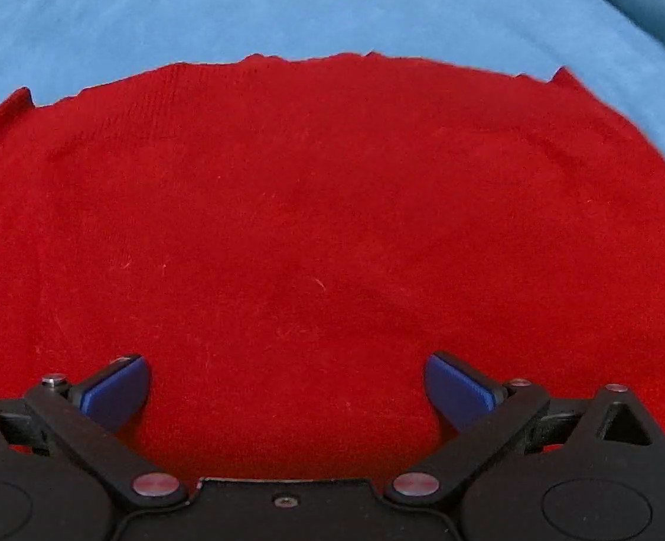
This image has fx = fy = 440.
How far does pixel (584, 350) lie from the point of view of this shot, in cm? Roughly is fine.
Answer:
It's roughly 15 centimeters from the lens.
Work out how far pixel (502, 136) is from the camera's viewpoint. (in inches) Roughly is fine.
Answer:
Around 9 inches.
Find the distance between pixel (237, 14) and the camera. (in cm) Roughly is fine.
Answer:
I'd say 30 centimeters.
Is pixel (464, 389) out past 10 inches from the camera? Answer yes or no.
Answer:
no
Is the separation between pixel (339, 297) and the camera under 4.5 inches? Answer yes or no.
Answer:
no
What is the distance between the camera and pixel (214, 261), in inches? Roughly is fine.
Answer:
Approximately 6 inches.
